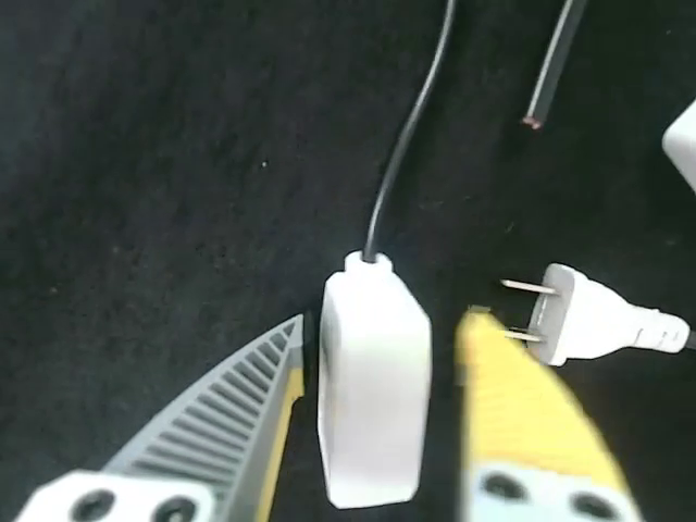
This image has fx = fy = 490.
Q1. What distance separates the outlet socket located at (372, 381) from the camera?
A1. 10.3 cm.

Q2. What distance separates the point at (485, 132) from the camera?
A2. 12.1 cm.

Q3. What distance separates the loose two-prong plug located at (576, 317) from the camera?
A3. 12.5 cm.

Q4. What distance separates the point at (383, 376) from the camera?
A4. 10.3 cm.

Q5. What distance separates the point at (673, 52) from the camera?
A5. 11.8 cm.

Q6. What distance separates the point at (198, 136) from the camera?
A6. 11.7 cm.

